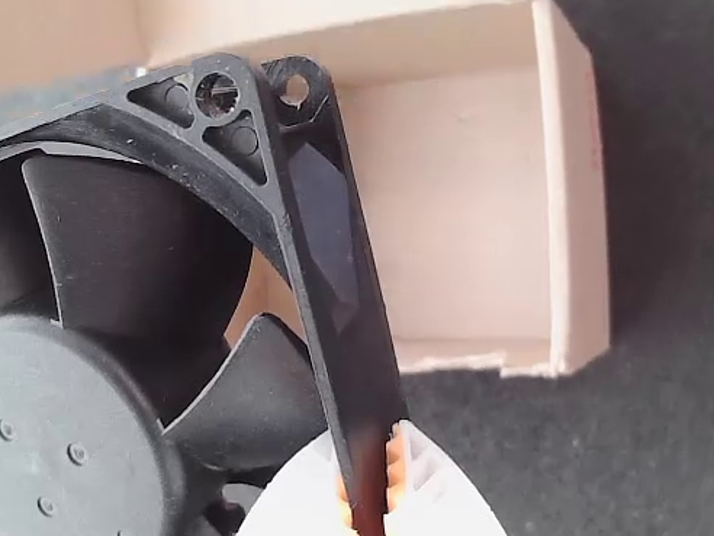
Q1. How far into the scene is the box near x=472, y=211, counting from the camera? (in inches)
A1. Around 14 inches

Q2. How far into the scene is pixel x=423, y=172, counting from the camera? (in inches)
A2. Around 14 inches

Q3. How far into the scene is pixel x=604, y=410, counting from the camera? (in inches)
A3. Around 13 inches

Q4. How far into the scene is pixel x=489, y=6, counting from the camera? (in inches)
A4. Around 10 inches

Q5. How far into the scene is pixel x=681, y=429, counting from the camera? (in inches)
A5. Around 12 inches

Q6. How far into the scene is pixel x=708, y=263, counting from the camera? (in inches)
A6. Around 12 inches

